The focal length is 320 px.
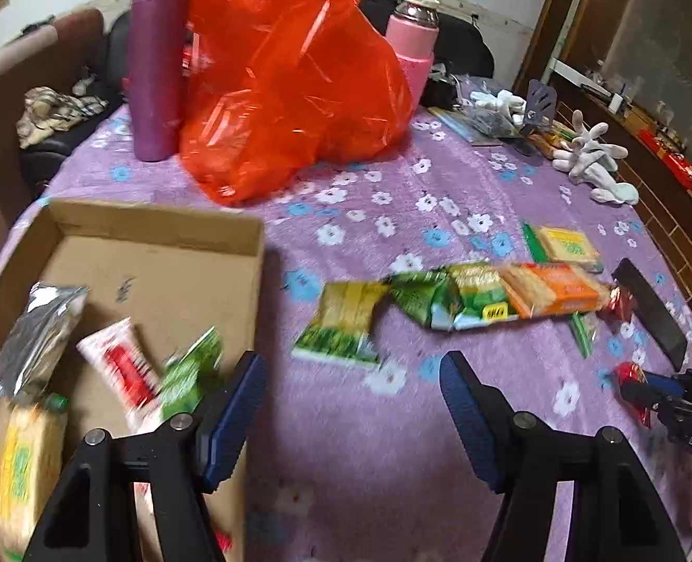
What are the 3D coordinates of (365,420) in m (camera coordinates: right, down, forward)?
(0.011, 0.083, 0.177)

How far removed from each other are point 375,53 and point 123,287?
0.305m

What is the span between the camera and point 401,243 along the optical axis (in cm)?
26.7

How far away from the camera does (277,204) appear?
0.897 feet

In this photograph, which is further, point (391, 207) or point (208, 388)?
point (391, 207)

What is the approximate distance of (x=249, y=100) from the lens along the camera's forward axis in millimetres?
225

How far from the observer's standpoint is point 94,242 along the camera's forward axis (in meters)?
0.205

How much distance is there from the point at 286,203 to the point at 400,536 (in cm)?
26.6

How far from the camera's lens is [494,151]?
41.3cm

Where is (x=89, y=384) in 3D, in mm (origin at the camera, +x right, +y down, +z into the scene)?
(-159, 65, 145)

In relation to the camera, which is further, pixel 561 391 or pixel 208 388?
pixel 561 391

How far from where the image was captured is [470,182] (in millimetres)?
334

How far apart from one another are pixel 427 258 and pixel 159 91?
0.995ft

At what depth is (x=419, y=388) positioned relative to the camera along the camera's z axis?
0.637 feet

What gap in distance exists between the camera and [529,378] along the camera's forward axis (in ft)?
0.674

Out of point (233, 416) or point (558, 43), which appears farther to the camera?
point (558, 43)

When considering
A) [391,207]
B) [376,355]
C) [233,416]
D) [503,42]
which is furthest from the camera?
[503,42]

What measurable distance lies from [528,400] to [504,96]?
1.611 feet

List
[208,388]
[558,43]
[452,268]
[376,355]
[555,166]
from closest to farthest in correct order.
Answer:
[208,388] < [376,355] < [452,268] < [555,166] < [558,43]

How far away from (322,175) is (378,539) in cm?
30.1

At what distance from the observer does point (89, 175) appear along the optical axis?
0.250 m

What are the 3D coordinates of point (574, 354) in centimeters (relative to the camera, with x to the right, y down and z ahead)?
(19.9, 6.7, 22.4)

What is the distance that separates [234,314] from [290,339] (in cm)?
4.0
